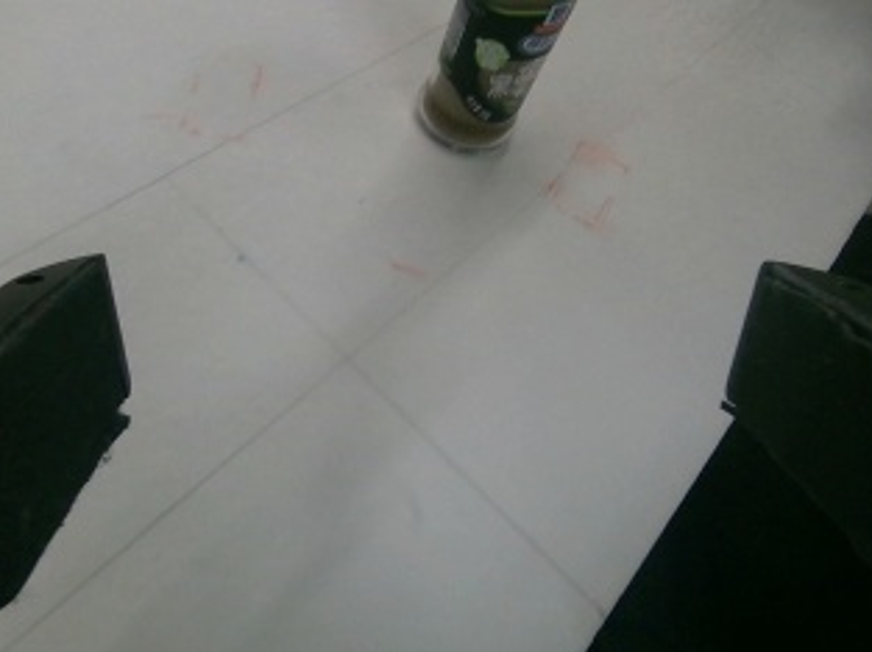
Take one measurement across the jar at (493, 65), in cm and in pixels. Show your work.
Actual size: about 3.7 cm
Edge pixels: (443, 40), (533, 85)
Apparent size = sqrt((533 - 443)^2 + (85 - 40)^2) = 101 px
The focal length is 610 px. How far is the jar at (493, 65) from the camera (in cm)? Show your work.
Depth = focal length * actual size / apparent size = 610 * 3.7 / 101 = 22.3 cm
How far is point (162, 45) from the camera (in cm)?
23.8
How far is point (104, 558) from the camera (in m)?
0.153
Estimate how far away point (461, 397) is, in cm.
19.6
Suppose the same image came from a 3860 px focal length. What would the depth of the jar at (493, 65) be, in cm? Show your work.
Depth = focal length * actual size / apparent size = 3860 * 3.7 / 101 = 141.4 cm
